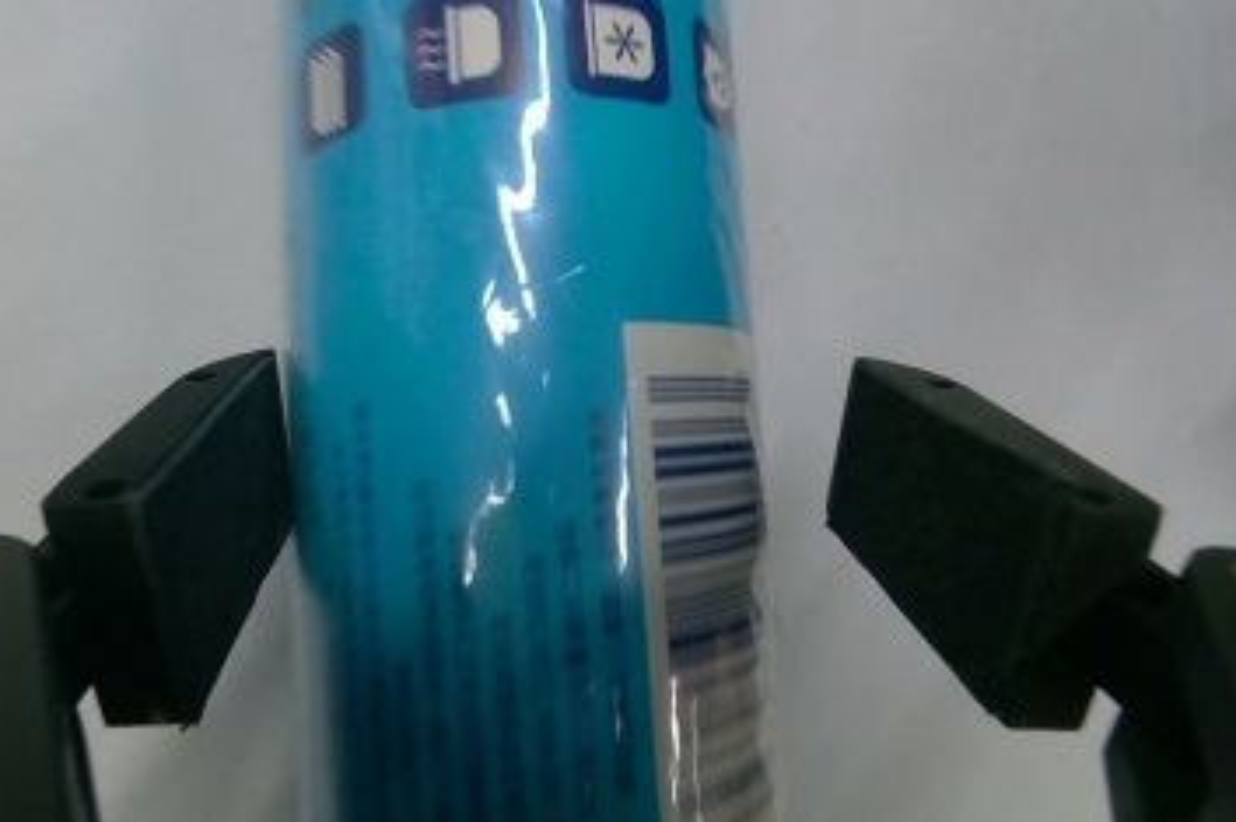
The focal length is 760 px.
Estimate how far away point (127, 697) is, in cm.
7.3
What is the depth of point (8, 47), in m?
0.126
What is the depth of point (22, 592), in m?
0.064
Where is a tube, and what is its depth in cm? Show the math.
Location: (523, 435)
Edge pixels: (296, 433), (754, 407)
Apparent size = √((754 − 296)² + (433 − 407)²) = 459 px
Actual size ≈ 4.9 cm
Depth = focal length × actual size ÷ apparent size = 760 × 4.9 ÷ 459 = 8.1 cm
